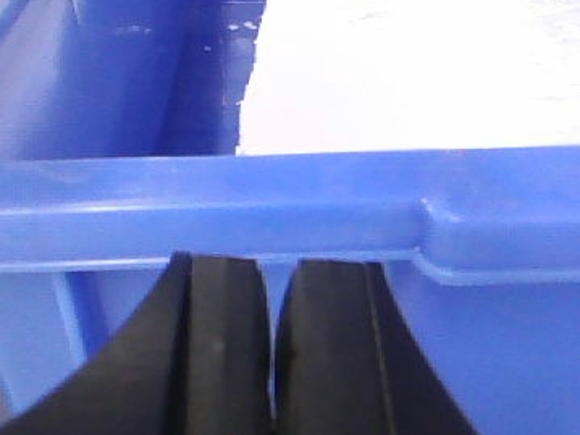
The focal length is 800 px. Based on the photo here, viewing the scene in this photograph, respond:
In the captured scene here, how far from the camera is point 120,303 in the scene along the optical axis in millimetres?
168

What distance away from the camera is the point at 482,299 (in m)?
0.159

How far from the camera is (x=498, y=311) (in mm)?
162

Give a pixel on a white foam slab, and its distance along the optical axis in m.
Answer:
[498,52], 0.379 m

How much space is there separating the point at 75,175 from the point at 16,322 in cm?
4.8

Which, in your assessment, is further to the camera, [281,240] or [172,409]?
[281,240]

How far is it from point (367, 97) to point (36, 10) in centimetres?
16.0

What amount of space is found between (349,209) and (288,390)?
0.053 m

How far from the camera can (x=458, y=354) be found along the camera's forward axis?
0.565ft

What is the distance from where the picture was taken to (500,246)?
5.37 inches

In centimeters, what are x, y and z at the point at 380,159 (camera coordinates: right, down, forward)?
(1.7, -1.1, 15.0)

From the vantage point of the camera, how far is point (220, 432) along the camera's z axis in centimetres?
8.2

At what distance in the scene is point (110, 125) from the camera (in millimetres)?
328

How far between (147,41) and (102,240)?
29.1cm

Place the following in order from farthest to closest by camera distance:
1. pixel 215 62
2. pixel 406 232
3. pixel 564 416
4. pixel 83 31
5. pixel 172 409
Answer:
pixel 215 62 → pixel 83 31 → pixel 564 416 → pixel 406 232 → pixel 172 409

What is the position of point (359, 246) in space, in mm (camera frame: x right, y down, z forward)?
(12, 5, 141)

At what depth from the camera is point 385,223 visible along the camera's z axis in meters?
0.138

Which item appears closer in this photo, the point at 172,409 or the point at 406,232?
the point at 172,409

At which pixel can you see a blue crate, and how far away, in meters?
(320, 206), 0.137 meters
